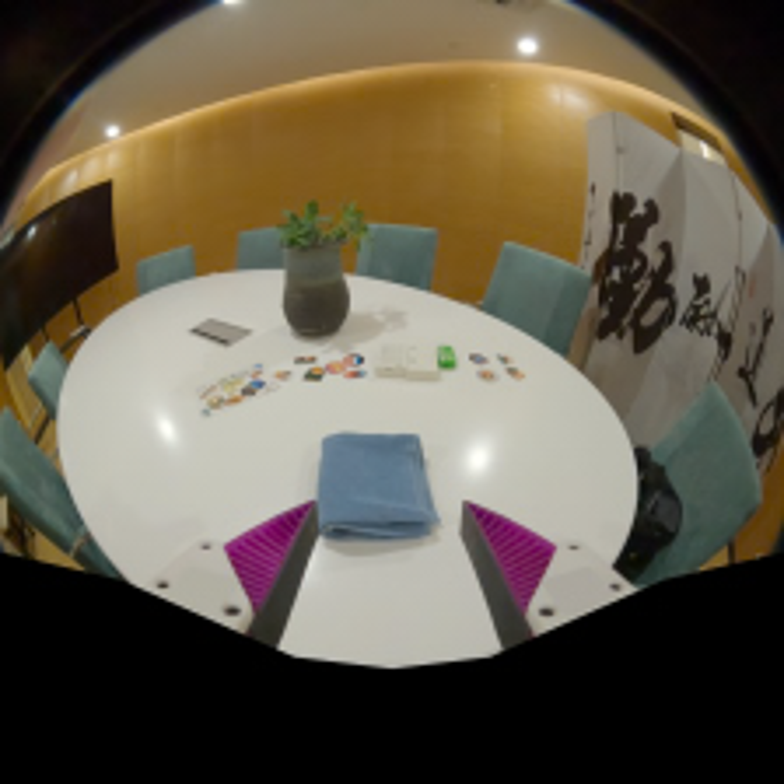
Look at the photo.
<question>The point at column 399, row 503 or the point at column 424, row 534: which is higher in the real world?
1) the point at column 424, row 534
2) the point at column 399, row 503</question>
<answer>2</answer>
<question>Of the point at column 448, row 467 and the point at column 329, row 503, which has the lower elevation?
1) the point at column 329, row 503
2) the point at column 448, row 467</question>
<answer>2</answer>
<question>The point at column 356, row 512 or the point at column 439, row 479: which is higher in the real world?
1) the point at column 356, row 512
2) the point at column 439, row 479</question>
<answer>1</answer>
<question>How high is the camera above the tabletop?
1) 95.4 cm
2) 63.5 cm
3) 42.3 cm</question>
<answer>3</answer>
